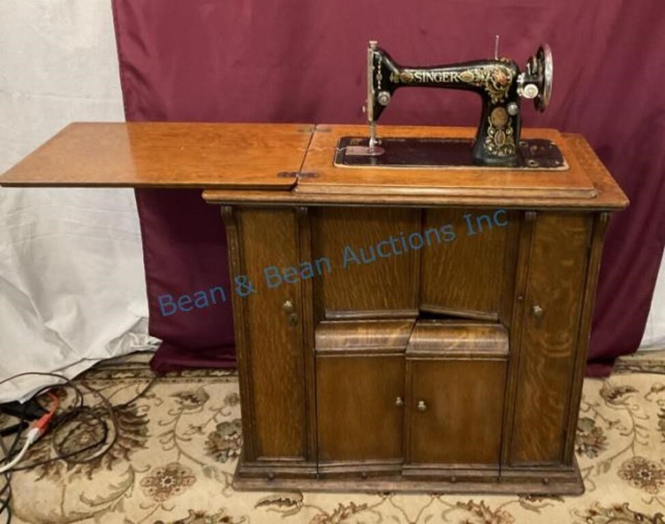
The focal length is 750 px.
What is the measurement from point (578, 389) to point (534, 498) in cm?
29

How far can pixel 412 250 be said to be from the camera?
5.14 feet

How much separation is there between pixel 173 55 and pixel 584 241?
3.48 ft

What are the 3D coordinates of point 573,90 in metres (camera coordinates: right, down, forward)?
(0.59, -0.42, 1.85)

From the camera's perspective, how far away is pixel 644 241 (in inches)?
79.9

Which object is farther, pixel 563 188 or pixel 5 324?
pixel 5 324

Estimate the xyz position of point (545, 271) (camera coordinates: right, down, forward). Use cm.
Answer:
(43, 2, 153)

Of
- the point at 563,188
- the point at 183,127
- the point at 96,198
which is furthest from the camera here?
the point at 96,198

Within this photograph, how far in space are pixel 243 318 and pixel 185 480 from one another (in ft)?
1.58

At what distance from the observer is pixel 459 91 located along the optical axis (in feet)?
6.08

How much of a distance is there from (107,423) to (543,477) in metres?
1.13

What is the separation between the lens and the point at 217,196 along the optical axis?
145cm

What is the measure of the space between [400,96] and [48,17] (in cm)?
90

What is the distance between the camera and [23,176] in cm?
143

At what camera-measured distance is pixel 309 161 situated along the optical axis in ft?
5.12

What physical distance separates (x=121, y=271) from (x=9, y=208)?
346 millimetres

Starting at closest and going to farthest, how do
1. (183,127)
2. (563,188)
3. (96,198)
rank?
1. (563,188)
2. (183,127)
3. (96,198)

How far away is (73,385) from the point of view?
7.01 ft

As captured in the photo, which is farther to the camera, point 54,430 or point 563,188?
point 54,430

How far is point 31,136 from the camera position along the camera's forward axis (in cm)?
199

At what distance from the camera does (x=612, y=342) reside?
215 cm

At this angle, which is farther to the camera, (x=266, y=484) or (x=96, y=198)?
(x=96, y=198)

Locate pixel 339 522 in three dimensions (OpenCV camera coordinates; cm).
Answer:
(2, 58, 168)
